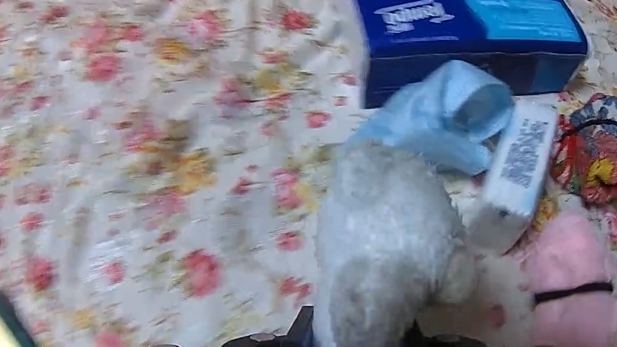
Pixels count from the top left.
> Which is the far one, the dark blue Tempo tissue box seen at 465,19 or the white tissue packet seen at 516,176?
dark blue Tempo tissue box
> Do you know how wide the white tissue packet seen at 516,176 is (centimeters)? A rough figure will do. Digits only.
3
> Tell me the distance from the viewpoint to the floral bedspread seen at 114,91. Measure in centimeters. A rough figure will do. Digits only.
26
